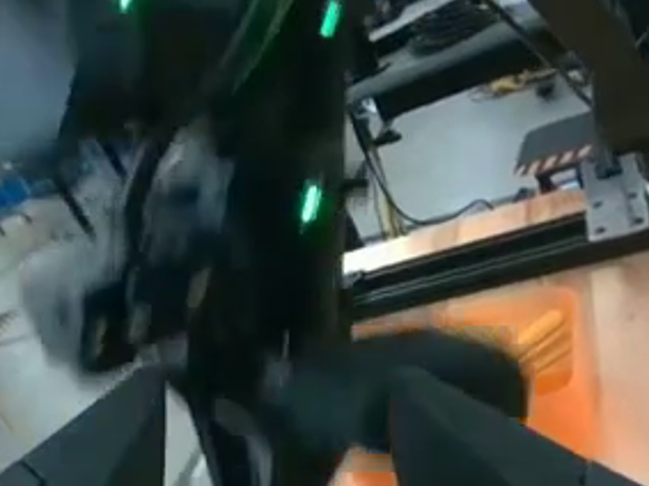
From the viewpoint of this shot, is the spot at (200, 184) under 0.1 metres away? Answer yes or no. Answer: No
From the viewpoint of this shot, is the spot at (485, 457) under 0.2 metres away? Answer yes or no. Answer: Yes
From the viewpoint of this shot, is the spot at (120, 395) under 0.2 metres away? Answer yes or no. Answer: Yes
